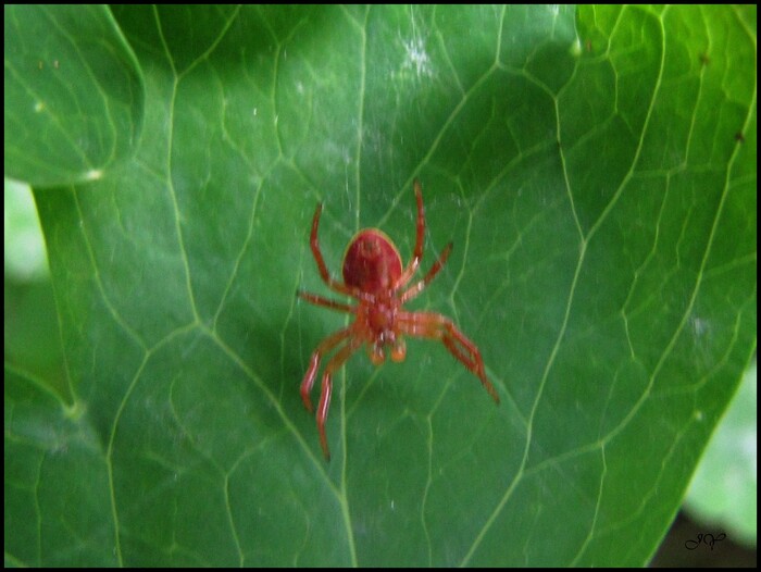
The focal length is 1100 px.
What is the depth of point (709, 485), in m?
0.076
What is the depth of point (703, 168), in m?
0.056
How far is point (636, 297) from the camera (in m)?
0.058
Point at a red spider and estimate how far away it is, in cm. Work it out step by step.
Position in the image: (379, 310)
Edges: (329, 458), (416, 179)
Apparent size = √((416 - 329)² + (458 - 179)²) = 292 px
Actual size ≈ 1.7 cm
Distance from the camera = focal length · actual size / apparent size = 1100 · 1.7 / 292 = 6.4 cm
